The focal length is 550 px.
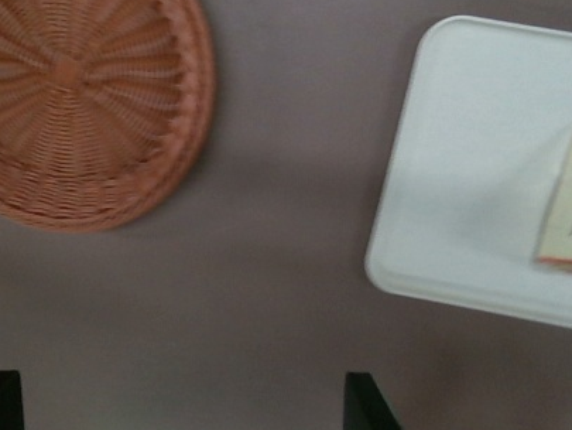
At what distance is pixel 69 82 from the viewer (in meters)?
0.508

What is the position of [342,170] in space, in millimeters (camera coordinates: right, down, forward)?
(53, -43, 533)

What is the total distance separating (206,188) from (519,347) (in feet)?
1.154

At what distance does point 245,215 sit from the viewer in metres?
0.551

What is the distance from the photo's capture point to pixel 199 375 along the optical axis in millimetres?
608

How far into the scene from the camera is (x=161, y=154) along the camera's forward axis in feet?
1.667

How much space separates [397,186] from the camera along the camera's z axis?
1.747 feet

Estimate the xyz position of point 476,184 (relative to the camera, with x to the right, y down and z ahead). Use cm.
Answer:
(17.6, -2.9, 53.0)

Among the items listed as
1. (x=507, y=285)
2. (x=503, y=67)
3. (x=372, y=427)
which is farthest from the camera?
(x=507, y=285)

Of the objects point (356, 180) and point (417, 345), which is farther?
point (417, 345)

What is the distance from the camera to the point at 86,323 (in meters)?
0.595

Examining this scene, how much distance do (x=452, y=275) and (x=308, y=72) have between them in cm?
24.2

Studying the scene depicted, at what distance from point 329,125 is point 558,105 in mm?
199

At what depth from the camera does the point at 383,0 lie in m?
0.488

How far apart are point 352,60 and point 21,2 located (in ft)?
1.032

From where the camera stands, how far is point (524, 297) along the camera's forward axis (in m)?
0.560

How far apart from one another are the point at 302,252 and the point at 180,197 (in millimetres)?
136

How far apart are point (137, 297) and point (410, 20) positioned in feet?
1.267

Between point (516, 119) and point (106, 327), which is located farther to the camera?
point (106, 327)

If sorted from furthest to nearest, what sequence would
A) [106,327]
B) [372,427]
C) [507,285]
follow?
[106,327] → [507,285] → [372,427]

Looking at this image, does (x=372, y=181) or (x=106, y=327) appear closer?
(x=372, y=181)

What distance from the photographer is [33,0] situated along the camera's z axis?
1.598ft

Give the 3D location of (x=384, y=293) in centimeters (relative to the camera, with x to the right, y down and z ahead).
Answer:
(9.8, 7.9, 56.9)
